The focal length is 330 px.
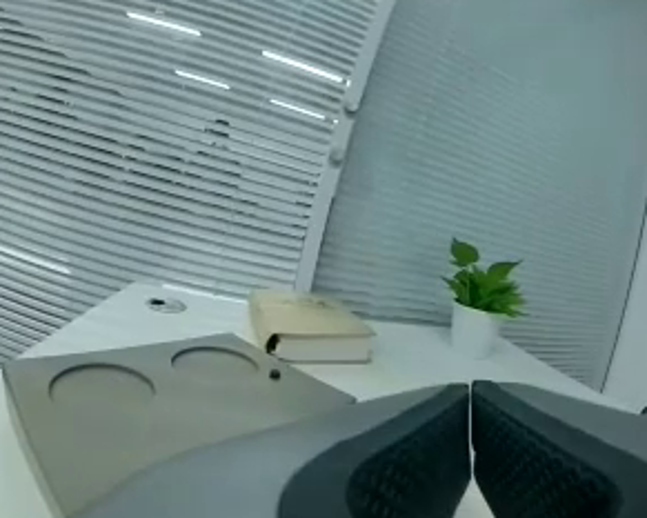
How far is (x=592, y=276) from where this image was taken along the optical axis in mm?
829

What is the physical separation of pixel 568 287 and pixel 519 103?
22.85 inches

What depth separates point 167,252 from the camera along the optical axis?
69.8 centimetres

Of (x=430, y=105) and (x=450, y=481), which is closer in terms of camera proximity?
(x=450, y=481)

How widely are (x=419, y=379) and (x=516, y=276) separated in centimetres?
49.8

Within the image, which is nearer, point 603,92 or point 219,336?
point 219,336

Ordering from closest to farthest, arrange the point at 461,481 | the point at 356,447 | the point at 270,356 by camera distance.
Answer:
the point at 356,447 < the point at 461,481 < the point at 270,356

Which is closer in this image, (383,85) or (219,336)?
(219,336)

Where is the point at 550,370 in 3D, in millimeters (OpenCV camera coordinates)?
(424, 237, 543)

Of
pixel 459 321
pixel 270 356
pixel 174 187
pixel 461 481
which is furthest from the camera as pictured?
pixel 174 187

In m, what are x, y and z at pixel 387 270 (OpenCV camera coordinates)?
(0.140, 0.026, 0.750)

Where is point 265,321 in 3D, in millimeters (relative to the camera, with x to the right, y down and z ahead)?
(-84, 88, 509)

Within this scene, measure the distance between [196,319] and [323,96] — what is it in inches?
18.84

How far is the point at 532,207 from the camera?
2.507 ft

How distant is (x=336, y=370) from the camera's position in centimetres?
48.8

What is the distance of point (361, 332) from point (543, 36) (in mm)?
935

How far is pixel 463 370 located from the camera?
528mm

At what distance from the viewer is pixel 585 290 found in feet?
2.732

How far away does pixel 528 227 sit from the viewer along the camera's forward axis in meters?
0.772

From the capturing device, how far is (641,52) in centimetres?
71.6

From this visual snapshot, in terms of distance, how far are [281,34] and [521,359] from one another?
33.25 inches

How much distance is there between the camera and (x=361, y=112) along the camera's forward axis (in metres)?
0.692

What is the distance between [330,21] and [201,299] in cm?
62.0
